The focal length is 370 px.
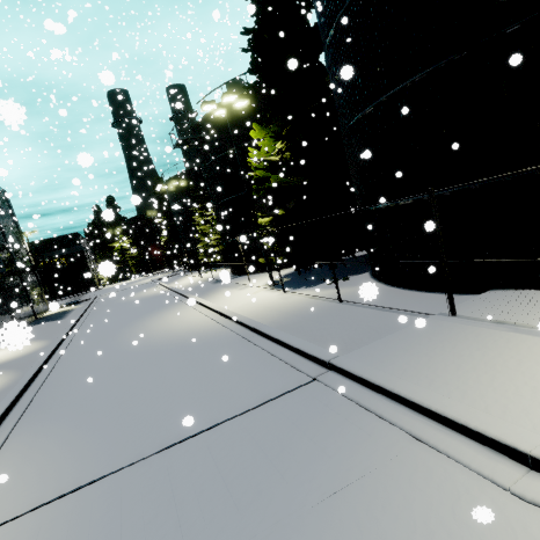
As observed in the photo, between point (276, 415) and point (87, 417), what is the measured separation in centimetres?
527

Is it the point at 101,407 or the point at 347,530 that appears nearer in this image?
the point at 347,530

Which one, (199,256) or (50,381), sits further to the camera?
(199,256)

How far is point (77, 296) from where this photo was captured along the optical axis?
67.8m

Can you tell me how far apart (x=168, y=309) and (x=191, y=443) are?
1733cm

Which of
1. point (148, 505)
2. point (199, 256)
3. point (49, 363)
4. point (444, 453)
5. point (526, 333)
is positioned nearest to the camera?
point (444, 453)

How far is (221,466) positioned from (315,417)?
171cm

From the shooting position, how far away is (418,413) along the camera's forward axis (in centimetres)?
536

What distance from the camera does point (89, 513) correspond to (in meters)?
5.37

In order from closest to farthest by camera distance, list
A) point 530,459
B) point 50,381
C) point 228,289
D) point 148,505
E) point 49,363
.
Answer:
point 530,459 < point 148,505 < point 50,381 < point 49,363 < point 228,289

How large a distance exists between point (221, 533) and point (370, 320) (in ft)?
23.5

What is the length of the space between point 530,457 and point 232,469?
3901 millimetres

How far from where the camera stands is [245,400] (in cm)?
767

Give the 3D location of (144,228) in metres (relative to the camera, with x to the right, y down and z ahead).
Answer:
(-25.80, -8.17, 79.52)

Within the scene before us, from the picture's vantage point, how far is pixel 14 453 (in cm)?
823

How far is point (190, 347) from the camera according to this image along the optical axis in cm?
1310

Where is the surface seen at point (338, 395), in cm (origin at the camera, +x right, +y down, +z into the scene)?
(131, 237, 674)

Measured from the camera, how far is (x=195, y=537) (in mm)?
4329

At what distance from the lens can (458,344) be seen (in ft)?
22.5

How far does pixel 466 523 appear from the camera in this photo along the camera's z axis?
346 centimetres

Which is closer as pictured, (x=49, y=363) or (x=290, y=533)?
(x=290, y=533)

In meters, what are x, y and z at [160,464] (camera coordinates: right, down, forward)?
(-1.81, 3.27, 6.15)

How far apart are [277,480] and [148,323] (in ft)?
54.2
